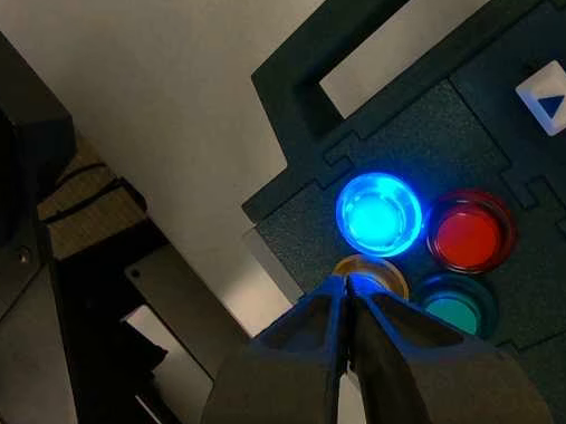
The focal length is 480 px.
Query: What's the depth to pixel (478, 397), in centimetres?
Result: 6.6
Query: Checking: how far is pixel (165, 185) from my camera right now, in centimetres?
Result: 33.1
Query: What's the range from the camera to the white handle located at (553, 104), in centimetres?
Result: 13.3
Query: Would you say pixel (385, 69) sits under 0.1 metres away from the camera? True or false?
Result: false
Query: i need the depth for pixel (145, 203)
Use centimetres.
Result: 34.4
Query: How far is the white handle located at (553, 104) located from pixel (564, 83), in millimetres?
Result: 7
